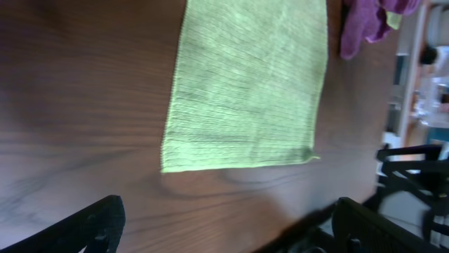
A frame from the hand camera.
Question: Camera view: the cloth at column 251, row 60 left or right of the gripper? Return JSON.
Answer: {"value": "right"}

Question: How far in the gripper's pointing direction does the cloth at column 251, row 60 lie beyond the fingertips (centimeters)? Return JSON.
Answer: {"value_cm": 25.0}

